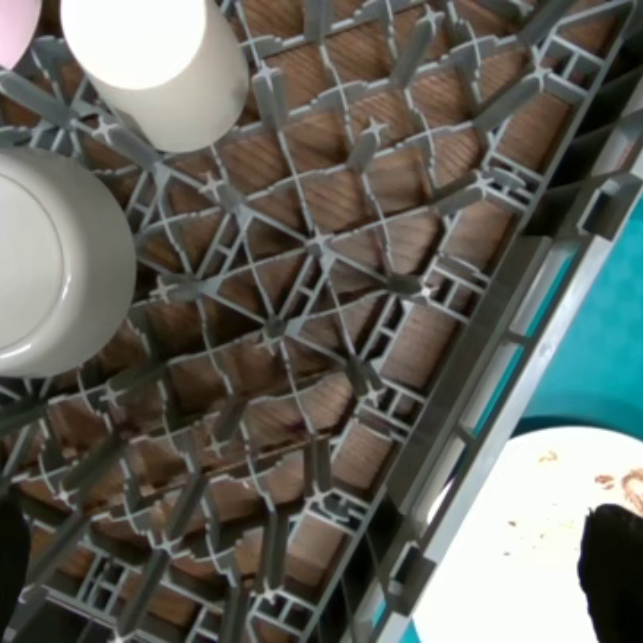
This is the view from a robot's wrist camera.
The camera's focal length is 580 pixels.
> If the camera stays put, does the white bowl at column 2, row 243 need to go right or left to end up horizontally centred?
(1) left (2) right
(2)
> Would going 40 cm forward take the gripper's fingertips beyond the white bowl at column 2, row 243?
(1) No (2) Yes
(2)
